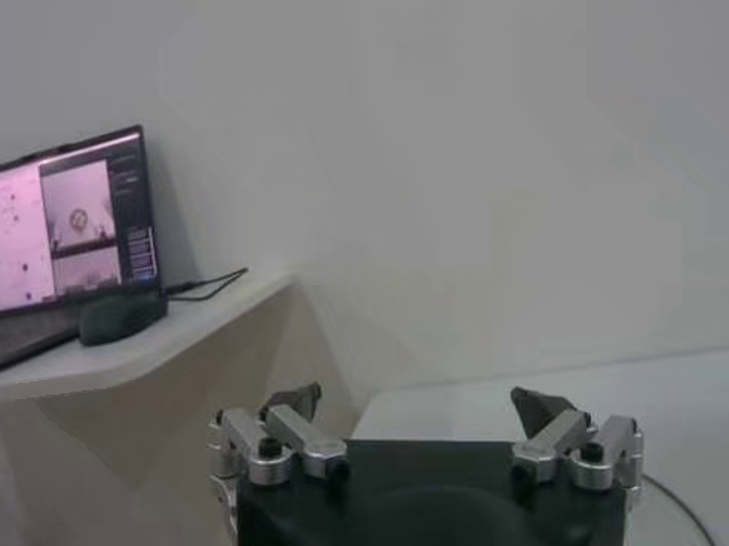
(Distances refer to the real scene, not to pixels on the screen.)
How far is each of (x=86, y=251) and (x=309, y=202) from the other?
1.158ft

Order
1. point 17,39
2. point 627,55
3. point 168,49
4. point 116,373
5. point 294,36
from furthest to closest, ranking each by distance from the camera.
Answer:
point 17,39, point 168,49, point 294,36, point 627,55, point 116,373

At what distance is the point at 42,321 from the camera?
673mm

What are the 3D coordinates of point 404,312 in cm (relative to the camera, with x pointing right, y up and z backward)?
(5.8, -5.6, -69.2)

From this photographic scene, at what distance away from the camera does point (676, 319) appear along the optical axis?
0.583m

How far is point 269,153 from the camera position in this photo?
70.6 centimetres

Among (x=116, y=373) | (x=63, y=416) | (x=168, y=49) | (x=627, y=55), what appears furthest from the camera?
(x=63, y=416)

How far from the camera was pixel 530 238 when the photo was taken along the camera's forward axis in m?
0.618

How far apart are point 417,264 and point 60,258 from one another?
553 millimetres

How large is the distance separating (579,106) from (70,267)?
76.0cm

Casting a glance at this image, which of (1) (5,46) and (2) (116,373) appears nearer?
(2) (116,373)

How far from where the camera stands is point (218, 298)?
62.3cm

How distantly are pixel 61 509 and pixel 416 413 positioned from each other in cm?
78.4

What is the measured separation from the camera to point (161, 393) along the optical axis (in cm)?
85.1

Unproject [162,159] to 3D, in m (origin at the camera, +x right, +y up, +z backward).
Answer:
(-0.305, 0.172, -0.762)

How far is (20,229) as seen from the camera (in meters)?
0.810

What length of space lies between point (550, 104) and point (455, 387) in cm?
39.0

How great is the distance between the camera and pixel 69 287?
2.533ft

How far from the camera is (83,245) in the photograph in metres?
0.766

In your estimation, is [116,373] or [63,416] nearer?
[116,373]

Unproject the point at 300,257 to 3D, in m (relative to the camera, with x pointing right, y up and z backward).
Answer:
(-0.092, 0.023, -0.725)

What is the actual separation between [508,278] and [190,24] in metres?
0.565

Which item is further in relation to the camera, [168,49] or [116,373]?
[168,49]
